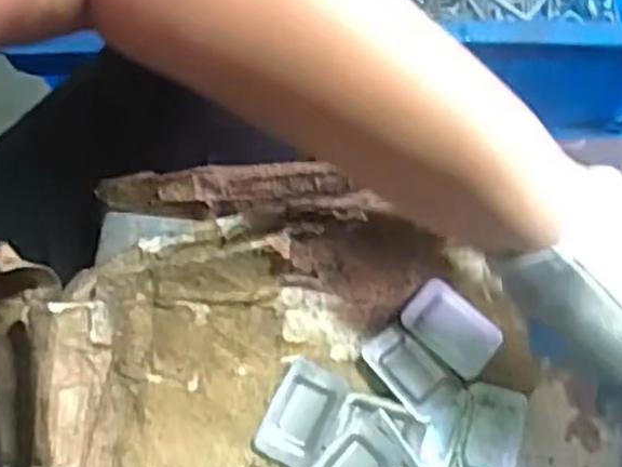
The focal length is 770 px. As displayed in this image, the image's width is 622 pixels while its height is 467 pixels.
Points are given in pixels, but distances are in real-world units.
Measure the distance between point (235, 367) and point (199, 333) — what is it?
0.069 feet

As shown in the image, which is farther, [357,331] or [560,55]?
[560,55]

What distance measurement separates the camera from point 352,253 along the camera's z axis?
0.33 metres

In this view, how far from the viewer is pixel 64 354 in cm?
28.5

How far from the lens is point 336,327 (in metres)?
0.33

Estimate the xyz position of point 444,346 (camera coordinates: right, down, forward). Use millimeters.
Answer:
(57, 48, 322)

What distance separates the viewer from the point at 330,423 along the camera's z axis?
0.32 m

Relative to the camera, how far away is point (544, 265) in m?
0.23

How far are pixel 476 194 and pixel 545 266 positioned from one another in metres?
0.03

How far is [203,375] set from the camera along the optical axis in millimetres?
326

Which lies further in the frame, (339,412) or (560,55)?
(560,55)

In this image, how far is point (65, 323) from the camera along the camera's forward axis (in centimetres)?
28.6

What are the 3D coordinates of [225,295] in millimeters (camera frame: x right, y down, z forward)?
(-35, 26, 330)

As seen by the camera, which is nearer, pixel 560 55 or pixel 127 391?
pixel 127 391

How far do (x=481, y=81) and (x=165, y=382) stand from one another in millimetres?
178

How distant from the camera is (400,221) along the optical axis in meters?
0.33

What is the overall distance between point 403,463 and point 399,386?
0.100 ft

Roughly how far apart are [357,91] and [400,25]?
0.04 meters

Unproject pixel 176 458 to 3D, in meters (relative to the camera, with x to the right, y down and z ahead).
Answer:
(-0.053, 0.091, 0.321)

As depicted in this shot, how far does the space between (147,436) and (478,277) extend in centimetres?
15.4

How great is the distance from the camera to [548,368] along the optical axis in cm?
31.9
